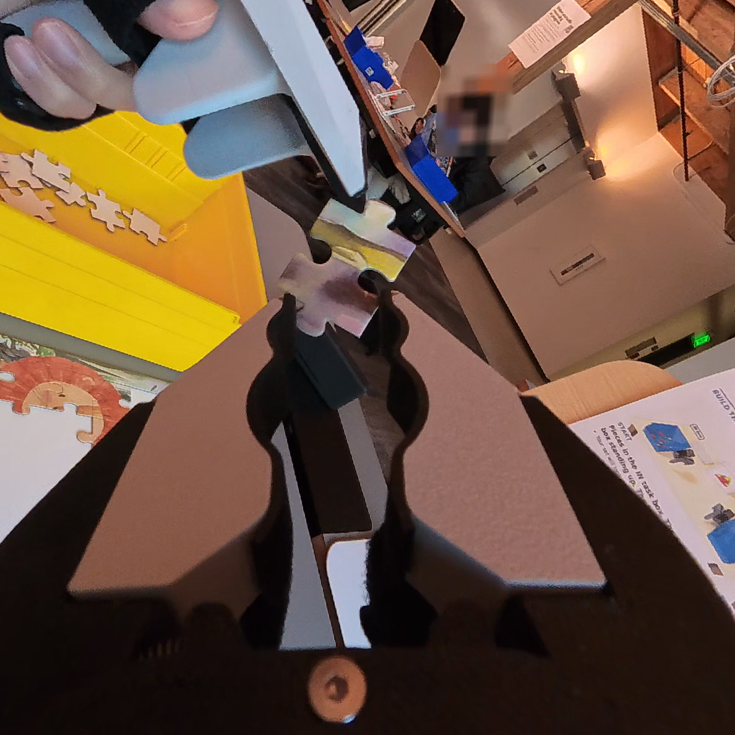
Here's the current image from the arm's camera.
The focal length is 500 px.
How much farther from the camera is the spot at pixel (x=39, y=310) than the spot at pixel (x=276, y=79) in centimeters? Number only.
18.9

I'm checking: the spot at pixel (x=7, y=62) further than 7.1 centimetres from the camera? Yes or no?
yes

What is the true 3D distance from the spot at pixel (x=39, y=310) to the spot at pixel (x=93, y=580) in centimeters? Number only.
33.4

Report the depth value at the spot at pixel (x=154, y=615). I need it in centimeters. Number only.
6.2

